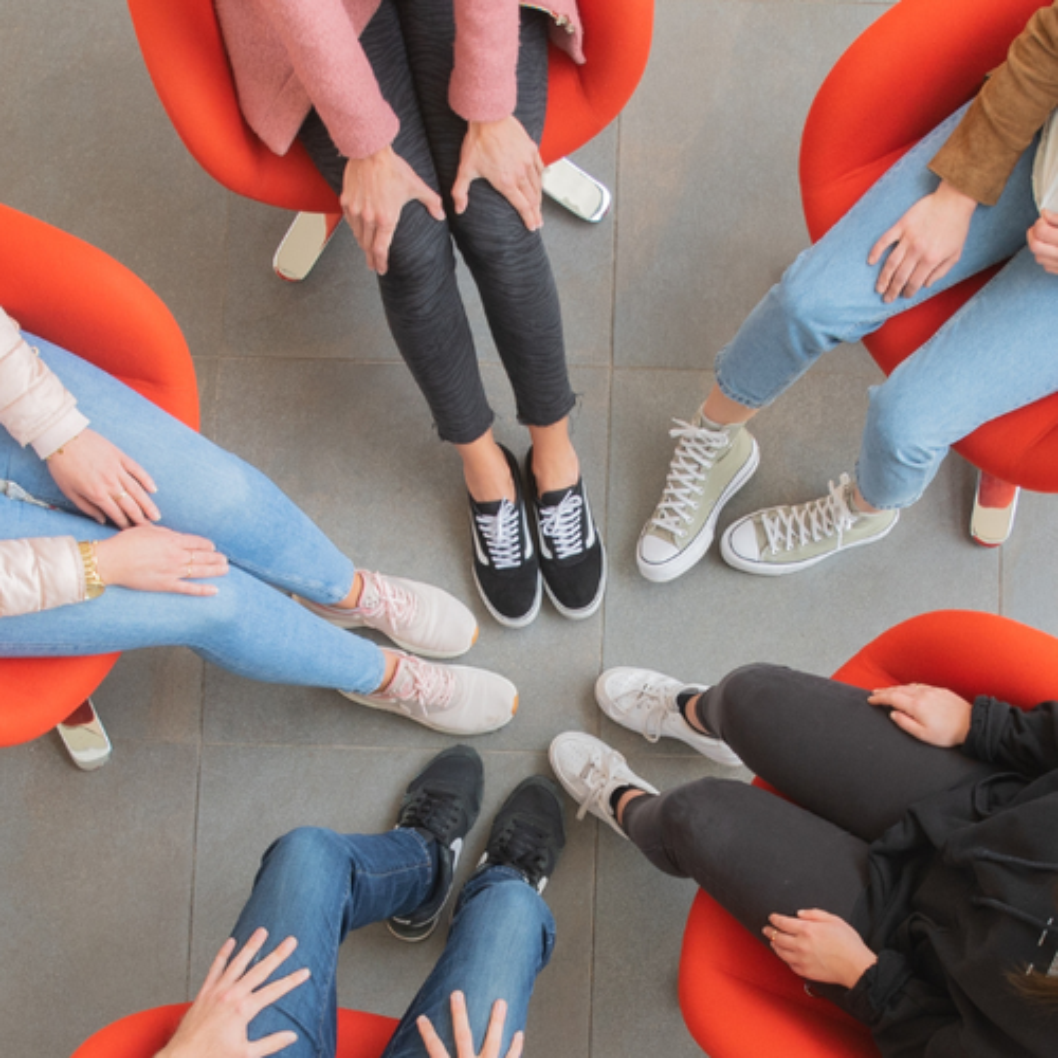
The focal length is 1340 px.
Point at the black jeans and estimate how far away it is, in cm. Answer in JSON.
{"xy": [819, 783], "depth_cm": 154.7}
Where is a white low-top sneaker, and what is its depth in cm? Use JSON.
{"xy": [407, 616], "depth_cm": 190.6}
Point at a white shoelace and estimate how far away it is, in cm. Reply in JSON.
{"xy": [686, 475], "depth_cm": 194.4}
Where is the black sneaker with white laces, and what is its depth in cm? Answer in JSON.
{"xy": [443, 824], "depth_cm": 185.0}
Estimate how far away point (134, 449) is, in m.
1.561
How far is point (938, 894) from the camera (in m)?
1.452
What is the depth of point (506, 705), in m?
1.924
